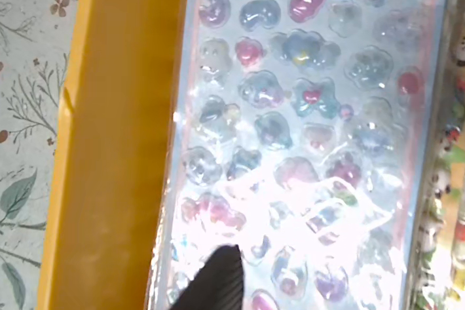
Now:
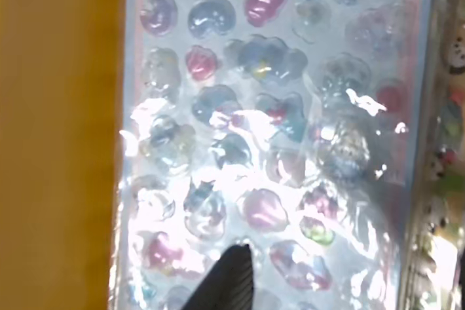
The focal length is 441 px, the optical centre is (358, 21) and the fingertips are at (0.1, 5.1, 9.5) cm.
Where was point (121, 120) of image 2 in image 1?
[176, 99]
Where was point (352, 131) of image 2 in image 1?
[375, 109]
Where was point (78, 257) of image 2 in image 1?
[127, 221]
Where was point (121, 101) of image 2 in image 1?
[177, 84]
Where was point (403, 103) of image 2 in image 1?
[419, 87]
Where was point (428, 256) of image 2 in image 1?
[435, 217]
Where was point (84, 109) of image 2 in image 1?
[145, 89]
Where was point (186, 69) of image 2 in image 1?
[236, 56]
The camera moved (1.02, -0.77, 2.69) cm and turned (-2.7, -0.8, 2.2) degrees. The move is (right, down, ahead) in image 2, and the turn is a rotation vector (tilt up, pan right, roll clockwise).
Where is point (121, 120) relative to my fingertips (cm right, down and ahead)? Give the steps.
Match in image 1: (176, 99)
Lens distortion: small
Without the rotation = (176, 99) rotated by (2.7, 0.8, -2.2) degrees = (187, 84)
Shift in x = 187 − 121 = 66 px
Pixels from centre = 187 − 358 = -171 px
Depth = (focal length × move right − pixels from centre × move ahead) ÷ shift = (441 × 1.02 − (-171) × 2.69) ÷ 66 = (449.82 − (-459.99)) ÷ 66 = 909.81 ÷ 66 = 13.8 cm
Right of the camera ≈ -7.4 cm
Down from the camera ≈ 2.9 cm
Offset = (right, down, depth) − fingertips = (-7.4, 2.9, 13.8) − (0.1, 5.1, 9.5) = (-7.5, -2.2, 4.3) cm
Is that point where the fingertips would close? no
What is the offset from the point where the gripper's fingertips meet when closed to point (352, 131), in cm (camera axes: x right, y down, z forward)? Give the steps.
Match in image 1: (375, 109)
Lens distortion: small
Without the rotation = (375, 109) rotated by (2.7, 0.8, -2.2) degrees = (384, 87)
Shift in y = 87 − 131 = -44 px
Pixels from centre = 87 − 21 = 66 px
Depth = (focal length × move down − pixels from centre × move ahead) ÷ shift = (441 × (-0.77) − 66 × 2.69) ÷ (-44) = (-339.57 − 177.54) ÷ (-44) = -517.11 ÷ (-44) = 11.8 cm
Right of the camera ≈ -0.2 cm
Down from the camera ≈ 2.7 cm
Offset = (right, down, depth) − fingertips = (-0.2, 2.7, 11.8) − (0.1, 5.1, 9.5) = (-0.3, -2.4, 2.3) cm
Is that point where the fingertips would close? no
